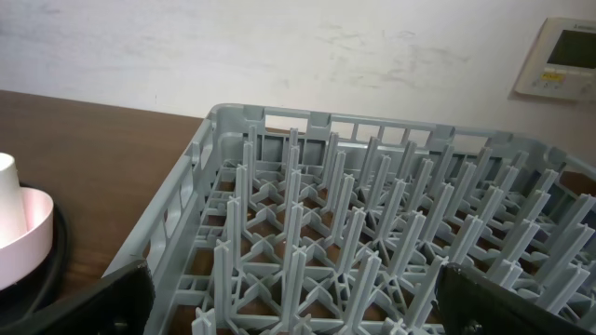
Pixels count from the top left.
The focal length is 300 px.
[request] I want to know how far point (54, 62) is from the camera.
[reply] 0.625m
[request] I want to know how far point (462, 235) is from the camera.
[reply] 0.276m
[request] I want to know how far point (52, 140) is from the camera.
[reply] 0.499m
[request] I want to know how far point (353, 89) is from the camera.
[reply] 0.588m
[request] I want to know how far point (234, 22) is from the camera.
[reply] 0.554m
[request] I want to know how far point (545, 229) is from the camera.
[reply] 0.404m
